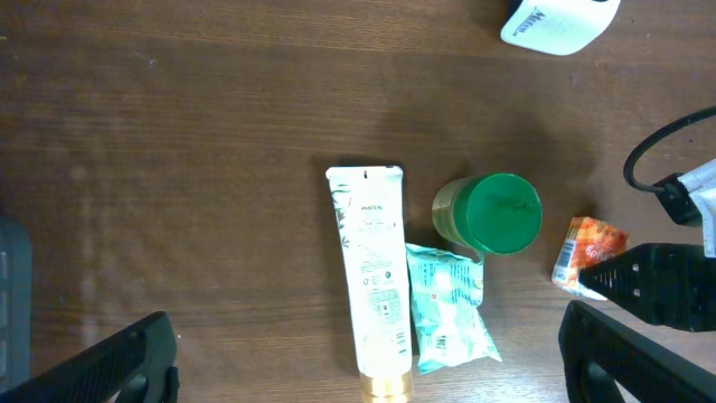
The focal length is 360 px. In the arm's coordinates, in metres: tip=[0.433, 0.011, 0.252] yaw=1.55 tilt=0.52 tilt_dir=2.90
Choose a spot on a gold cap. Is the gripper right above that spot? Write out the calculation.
Gold cap: pixel (394, 386)
Where the gripper would land: (323, 250)
Error right in the picture: about 0.060 m
Error up in the picture: about -0.115 m
Picture right, in the arm's axes = (cos(yaw), sin(yaw)) = (cos(1.55), sin(1.55)) = (0.021, 1.000)
Picture up, in the arm's axes = (-sin(yaw), cos(yaw)) = (-1.000, 0.021)
Move = error right * picture right + error up * picture up = 0.060 * (0.021, 1.000) + (-0.115) * (-1.000, 0.021) = (0.116, 0.058) m
New position = tip + move = (0.433, 0.011) + (0.116, 0.058) = (0.549, 0.069) m
Length of the move = sqrt(0.116^2 + 0.058^2) = 0.130 m
Lined up (within 0.02 m)? 0.130 >= 0.02, so no
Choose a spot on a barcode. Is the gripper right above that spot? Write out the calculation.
Barcode: pixel (567, 250)
Where the gripper would land: (323, 250)
Error right in the picture: about 0.254 m
Error up in the picture: about 0.000 m
Picture right, in the arm's axes = (cos(yaw), sin(yaw)) = (cos(1.55), sin(1.55)) = (0.021, 1.000)
Picture up, in the arm's axes = (-sin(yaw), cos(yaw)) = (-1.000, 0.021)
Move = error right * picture right + error up * picture up = 0.254 * (0.021, 1.000) + 0.000 * (-1.000, 0.021) = (0.005, 0.254) m
New position = tip + move = (0.433, 0.011) + (0.005, 0.254) = (0.438, 0.265) m
Length of the move = sqrt(0.005^2 + 0.254^2) = 0.254 m
Lined up (within 0.02 m)? 0.254 >= 0.02, so no
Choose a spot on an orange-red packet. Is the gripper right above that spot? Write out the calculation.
Orange-red packet: pixel (595, 241)
Where the gripper would land: (323, 250)
Error right in the picture: about 0.275 m
Error up in the picture: about 0.010 m
Picture right, in the arm's axes = (cos(yaw), sin(yaw)) = (cos(1.55), sin(1.55)) = (0.021, 1.000)
Picture up, in the arm's axes = (-sin(yaw), cos(yaw)) = (-1.000, 0.021)
Move = error right * picture right + error up * picture up = 0.275 * (0.021, 1.000) + 0.010 * (-1.000, 0.021) = (-0.004, 0.275) m
New position = tip + move = (0.433, 0.011) + (-0.004, 0.275) = (0.429, 0.286) m
Length of the move = sqrt((-0.004)^2 + 0.275^2) = 0.275 m
Lined up (within 0.02 m)? 0.275 >= 0.02, so no
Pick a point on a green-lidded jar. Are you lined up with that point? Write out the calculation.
Green-lidded jar: pixel (486, 206)
Where the gripper would land: (323, 250)
Error right in the picture: about 0.125 m
Error up in the picture: about 0.041 m
Picture right, in the arm's axes = (cos(yaw), sin(yaw)) = (cos(1.55), sin(1.55)) = (0.021, 1.000)
Picture up, in the arm's axes = (-sin(yaw), cos(yaw)) = (-1.000, 0.021)
Move = error right * picture right + error up * picture up = 0.125 * (0.021, 1.000) + 0.041 * (-1.000, 0.021) = (-0.038, 0.126) m
New position = tip + move = (0.433, 0.011) + (-0.038, 0.126) = (0.395, 0.137) m
Length of the move = sqrt((-0.038)^2 + 0.126^2) = 0.132 m
Lined up (within 0.02 m)? 0.132 >= 0.02, so no
